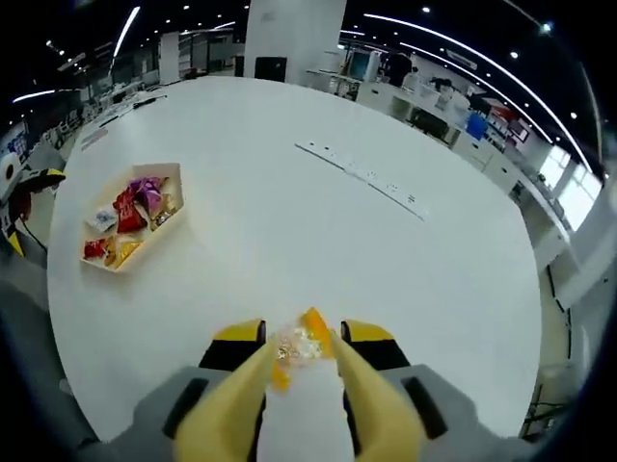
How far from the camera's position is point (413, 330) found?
185 millimetres

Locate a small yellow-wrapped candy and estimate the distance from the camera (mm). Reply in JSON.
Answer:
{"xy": [301, 346], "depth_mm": 166}

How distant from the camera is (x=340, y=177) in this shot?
34.3 centimetres

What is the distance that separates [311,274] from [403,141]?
0.561m

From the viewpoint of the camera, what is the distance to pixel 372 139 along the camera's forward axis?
0.493 meters

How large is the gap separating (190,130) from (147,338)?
48.8 cm

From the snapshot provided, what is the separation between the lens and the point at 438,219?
1.029ft

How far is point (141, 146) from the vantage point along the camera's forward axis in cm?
35.8

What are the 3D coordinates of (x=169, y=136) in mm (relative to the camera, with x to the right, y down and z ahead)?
(-351, -252, 394)

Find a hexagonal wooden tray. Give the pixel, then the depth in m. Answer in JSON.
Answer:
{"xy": [170, 173], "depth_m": 0.265}

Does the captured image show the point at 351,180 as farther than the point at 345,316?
Yes

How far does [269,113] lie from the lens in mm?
526

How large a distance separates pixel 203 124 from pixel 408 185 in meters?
0.526

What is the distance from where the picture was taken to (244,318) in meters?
0.176

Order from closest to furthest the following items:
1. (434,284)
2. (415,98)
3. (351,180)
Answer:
1. (434,284)
2. (351,180)
3. (415,98)

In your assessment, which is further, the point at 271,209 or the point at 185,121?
the point at 185,121

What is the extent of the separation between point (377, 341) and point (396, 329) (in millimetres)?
132

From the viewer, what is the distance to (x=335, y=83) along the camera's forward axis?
253.8 cm

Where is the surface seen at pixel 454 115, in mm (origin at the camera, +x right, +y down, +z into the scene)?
(1541, -1228, 1399)

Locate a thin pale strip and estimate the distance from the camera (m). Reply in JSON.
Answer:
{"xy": [362, 173], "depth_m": 0.361}

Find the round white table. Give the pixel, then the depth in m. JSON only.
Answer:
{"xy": [290, 221], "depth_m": 0.261}
